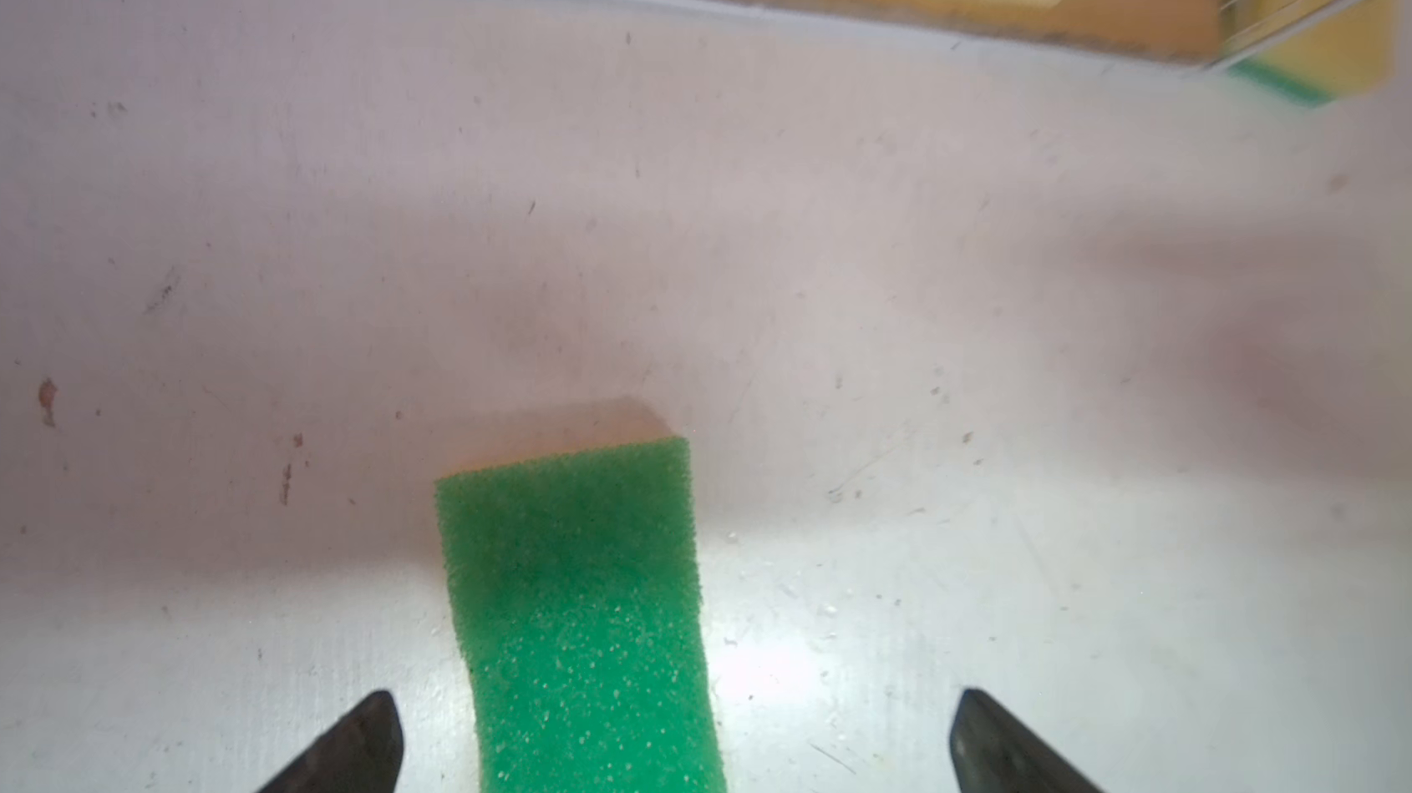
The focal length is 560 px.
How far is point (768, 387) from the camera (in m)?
0.184
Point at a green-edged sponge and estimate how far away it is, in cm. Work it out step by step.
Location: (566, 532)
Edge pixels: (474, 695), (705, 663)
Span in the image = √((705 − 474)² + (695 − 663)²) = 233 px
Physical span ≈ 6.4 cm
Distance = focal length × physical span / span in the image = 560 × 6.4 / 233 = 15.4 cm
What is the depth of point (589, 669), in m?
0.156
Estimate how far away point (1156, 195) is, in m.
0.222
